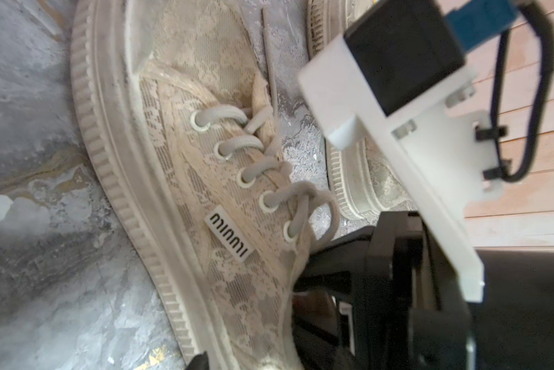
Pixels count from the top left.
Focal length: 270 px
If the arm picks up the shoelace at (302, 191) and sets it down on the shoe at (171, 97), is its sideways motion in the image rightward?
no

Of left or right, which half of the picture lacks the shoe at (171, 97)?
right

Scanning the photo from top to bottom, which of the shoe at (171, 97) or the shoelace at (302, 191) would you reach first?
the shoe

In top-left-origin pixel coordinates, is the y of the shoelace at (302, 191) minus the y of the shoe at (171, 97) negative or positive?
positive

